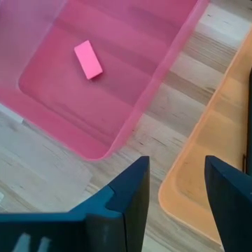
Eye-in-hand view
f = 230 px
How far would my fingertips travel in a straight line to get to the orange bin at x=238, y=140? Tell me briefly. About 7.0 inches from the orange bin at x=238, y=140.
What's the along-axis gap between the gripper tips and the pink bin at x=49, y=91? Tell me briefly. About 7.8 inches, forward only.
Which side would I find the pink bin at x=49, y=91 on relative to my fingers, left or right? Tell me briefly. Looks like left.
